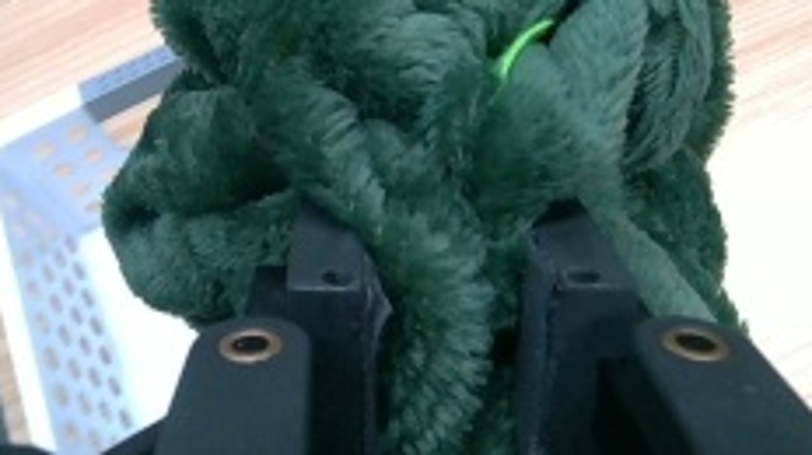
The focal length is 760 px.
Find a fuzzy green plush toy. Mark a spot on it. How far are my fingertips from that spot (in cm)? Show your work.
Where the fingertips would meet: at (419, 225), depth ≈ 11.2 cm
Fuzzy green plush toy: at (449, 43), depth ≈ 8.2 cm
Ahead = object depth - fingertip depth = 8.2 - 11.2 = -3.0 cm
Right of the fingertips ≈ 0.0 cm
Down from the fingertips ≈ -2.2 cm
Straight-line distance = sqrt(ahead^2 + right^2 + down^2) = sqrt((-3.0)^2 + 0.0^2 + (-2.2)^2) = 3.7 cm
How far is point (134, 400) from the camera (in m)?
0.307
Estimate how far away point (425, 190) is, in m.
0.087
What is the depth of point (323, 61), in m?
0.088
